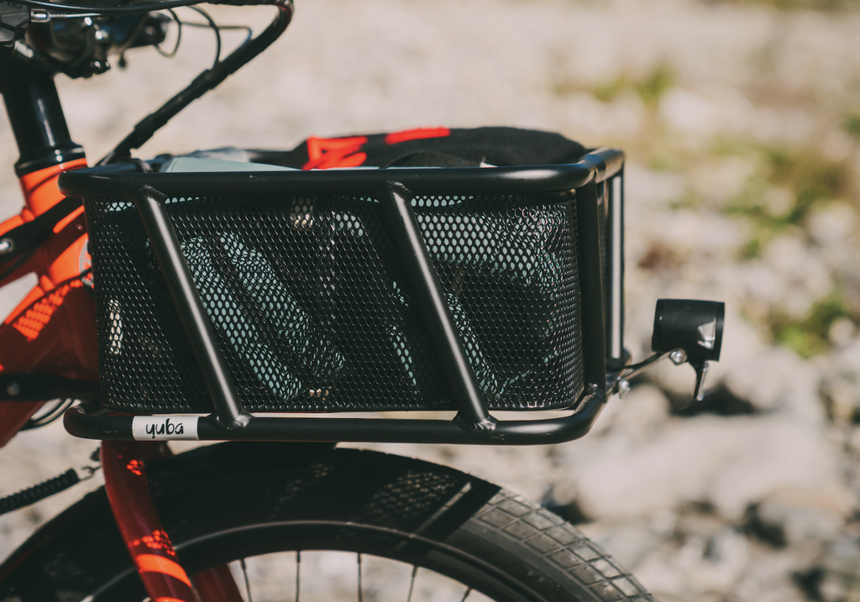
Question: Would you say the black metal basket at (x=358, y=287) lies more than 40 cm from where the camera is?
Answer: Yes.

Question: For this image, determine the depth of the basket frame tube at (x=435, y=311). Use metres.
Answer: 0.699

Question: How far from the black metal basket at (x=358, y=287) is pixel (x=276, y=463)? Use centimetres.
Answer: 23.0

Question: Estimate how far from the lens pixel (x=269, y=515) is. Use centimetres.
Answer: 84.1

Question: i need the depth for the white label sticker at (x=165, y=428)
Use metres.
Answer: 0.733

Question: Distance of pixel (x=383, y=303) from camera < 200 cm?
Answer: Yes.

